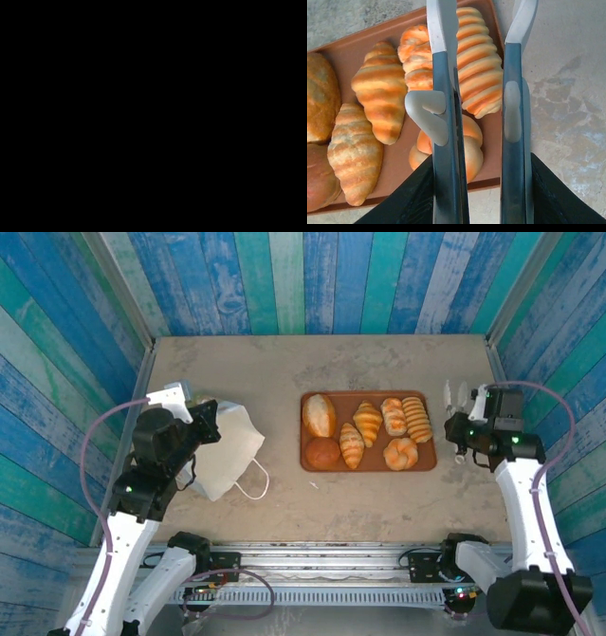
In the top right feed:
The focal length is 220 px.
How far sideways must you move the gripper to be aligned with the tray seen at (351, 41)?
Left 22.4 cm.
What is the distance between the camera and the tray seen at (351, 41)?
About 37.1 cm.
